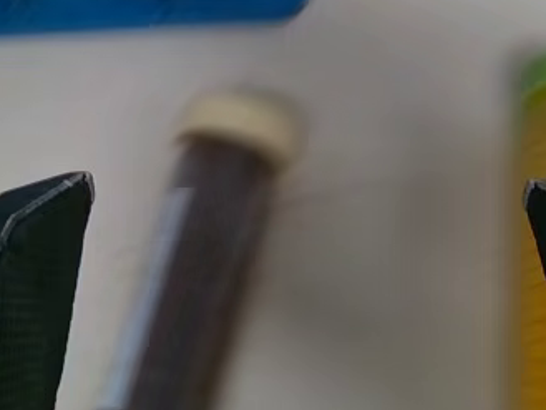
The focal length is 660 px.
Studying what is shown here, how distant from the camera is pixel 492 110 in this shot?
0.20 m

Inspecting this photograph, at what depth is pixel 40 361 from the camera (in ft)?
0.26

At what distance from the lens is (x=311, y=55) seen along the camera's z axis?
8.33 inches

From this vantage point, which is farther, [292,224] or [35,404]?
[292,224]

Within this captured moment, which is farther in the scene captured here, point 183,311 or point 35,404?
point 183,311

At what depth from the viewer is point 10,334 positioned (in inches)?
2.74

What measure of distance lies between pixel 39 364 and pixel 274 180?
124mm

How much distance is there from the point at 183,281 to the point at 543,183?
9.5cm

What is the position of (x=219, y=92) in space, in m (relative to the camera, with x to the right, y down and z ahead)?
(-0.017, -0.036, 0.209)

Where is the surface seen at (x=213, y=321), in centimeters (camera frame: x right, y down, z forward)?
(-1.5, 2.9, 16.8)

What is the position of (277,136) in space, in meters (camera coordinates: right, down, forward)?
(0.001, -0.019, 0.185)

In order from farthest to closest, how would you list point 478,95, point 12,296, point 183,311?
point 478,95
point 183,311
point 12,296

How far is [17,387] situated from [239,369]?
0.11 metres

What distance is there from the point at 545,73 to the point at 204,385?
125mm

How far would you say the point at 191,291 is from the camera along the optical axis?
6.53 inches

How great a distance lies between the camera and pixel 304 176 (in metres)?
0.20

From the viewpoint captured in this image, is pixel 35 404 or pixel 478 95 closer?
pixel 35 404

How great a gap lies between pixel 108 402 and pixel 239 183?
6.7cm

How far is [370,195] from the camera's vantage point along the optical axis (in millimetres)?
193

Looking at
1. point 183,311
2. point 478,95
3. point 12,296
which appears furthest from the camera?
point 478,95

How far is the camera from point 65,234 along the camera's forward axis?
89 millimetres

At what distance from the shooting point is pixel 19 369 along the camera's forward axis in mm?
72

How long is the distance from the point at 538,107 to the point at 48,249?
148 millimetres
